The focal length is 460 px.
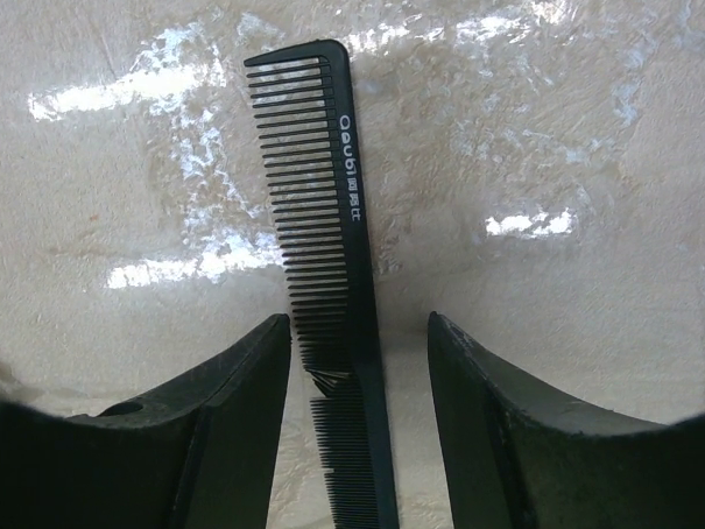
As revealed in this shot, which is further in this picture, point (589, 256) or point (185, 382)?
point (589, 256)

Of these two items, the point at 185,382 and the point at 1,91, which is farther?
the point at 1,91

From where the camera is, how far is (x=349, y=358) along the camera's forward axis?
0.158 meters

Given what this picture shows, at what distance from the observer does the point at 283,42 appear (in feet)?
0.412

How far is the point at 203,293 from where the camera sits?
155 mm

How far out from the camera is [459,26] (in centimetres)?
12.0

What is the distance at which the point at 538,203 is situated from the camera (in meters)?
0.134

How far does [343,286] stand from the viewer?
0.149 metres

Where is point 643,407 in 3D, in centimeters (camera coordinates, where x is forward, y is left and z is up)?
(15.4, -10.1, -4.9)

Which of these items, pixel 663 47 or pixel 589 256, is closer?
pixel 663 47

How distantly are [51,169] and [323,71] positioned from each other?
9.1cm

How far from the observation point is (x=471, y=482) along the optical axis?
89 mm

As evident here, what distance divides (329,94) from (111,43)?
0.063 meters

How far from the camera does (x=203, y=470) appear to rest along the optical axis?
0.069 metres

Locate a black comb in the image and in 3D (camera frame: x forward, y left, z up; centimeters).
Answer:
[324, 276], at (14.9, 0.9, -0.4)

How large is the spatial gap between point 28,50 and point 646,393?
0.221 meters

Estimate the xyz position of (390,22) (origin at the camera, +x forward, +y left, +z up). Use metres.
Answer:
(0.121, -0.010, 0.064)

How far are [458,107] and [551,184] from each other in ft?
0.115
